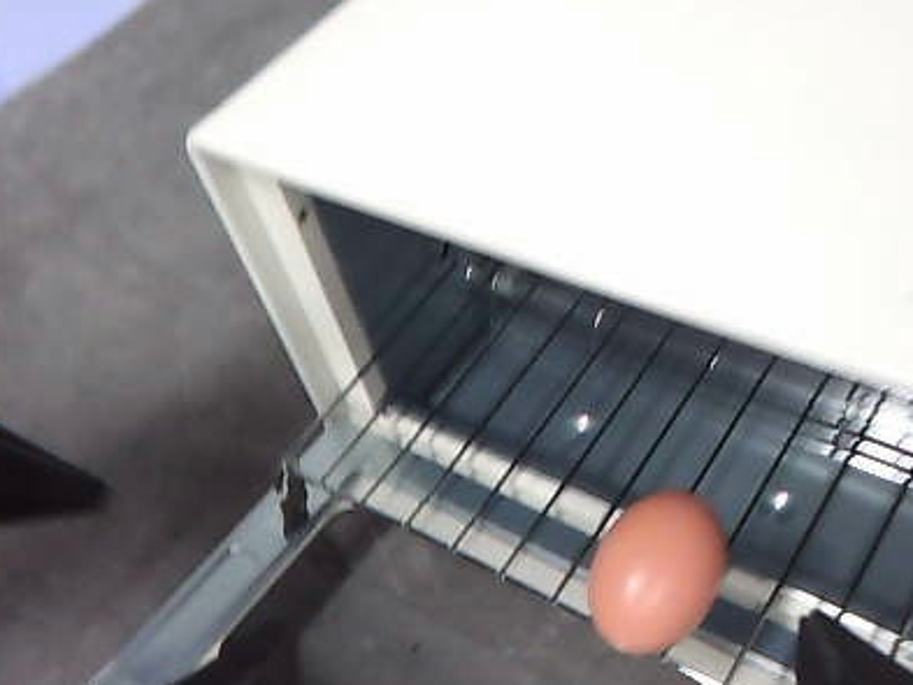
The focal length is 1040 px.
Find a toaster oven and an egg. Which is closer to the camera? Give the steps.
Toaster oven: at (860, 238), depth ≈ 30.1 cm
Egg: at (658, 565), depth ≈ 35.3 cm
Comparison: 30.1 < 35.3
Answer: toaster oven
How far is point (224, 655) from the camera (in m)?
0.110
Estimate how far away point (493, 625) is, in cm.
46.4
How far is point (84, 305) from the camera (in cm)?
64.5
